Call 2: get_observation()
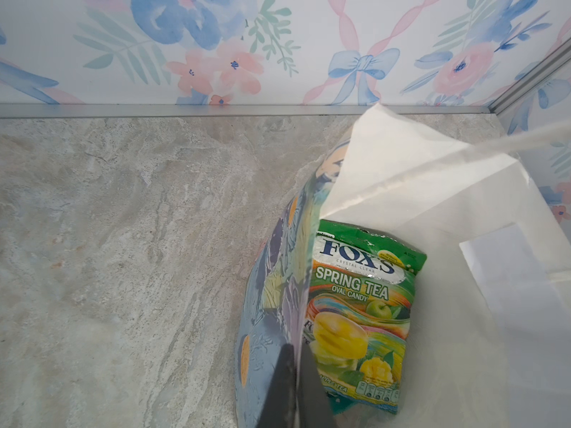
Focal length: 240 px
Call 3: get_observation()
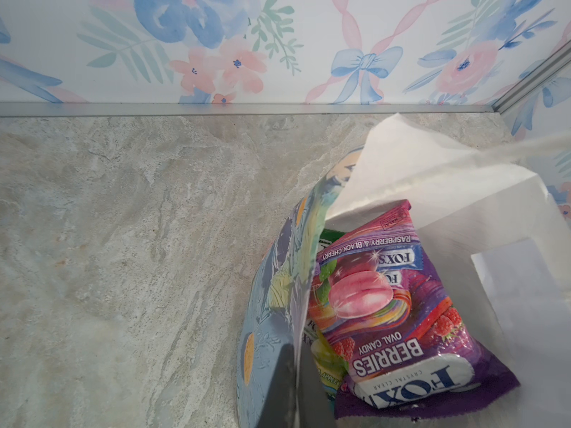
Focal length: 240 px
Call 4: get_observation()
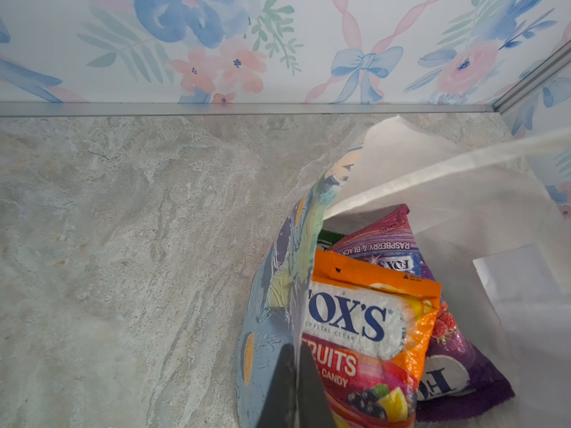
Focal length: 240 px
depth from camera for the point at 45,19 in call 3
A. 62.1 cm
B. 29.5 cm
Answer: B
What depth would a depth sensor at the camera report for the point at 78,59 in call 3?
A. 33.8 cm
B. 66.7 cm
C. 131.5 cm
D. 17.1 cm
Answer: A
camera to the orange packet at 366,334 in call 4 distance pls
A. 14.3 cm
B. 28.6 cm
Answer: A
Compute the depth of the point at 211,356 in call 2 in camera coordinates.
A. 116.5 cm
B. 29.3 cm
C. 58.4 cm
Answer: B
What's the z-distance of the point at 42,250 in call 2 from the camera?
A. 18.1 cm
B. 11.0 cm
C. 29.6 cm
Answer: C
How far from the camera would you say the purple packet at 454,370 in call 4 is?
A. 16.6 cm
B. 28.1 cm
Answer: A
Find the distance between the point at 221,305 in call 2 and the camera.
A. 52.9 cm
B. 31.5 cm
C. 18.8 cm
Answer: B
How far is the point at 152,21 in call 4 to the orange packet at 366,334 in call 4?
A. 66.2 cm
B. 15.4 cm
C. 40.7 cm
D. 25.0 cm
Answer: C
